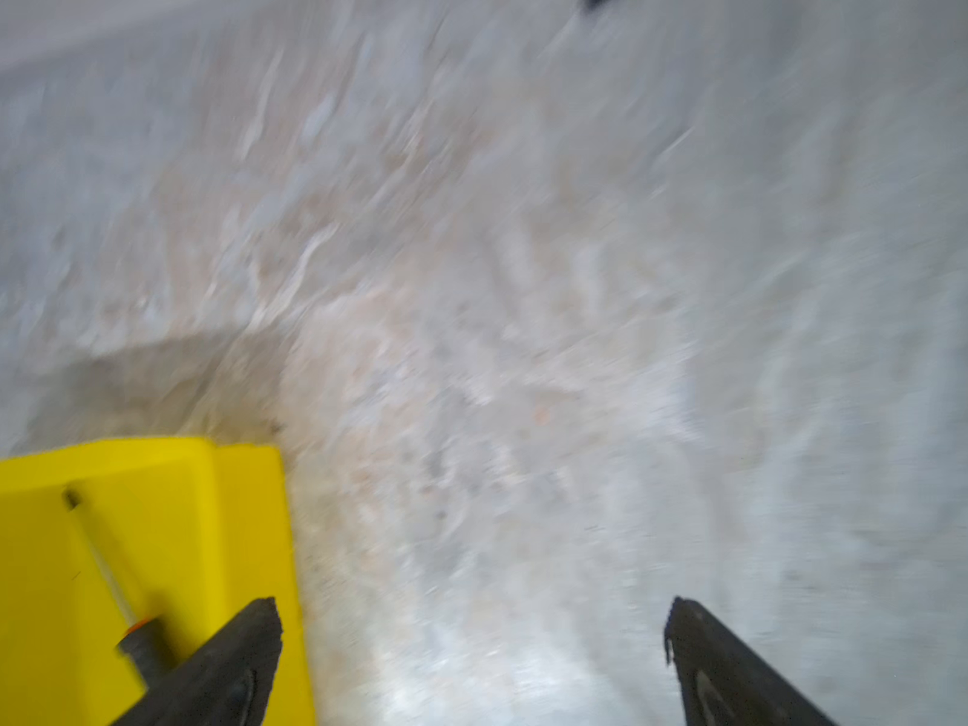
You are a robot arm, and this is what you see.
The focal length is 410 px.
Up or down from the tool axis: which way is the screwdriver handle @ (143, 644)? It's down.
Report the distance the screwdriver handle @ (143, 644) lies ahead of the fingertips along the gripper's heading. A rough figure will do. It's 0.10 m.
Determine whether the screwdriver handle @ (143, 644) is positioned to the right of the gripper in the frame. no
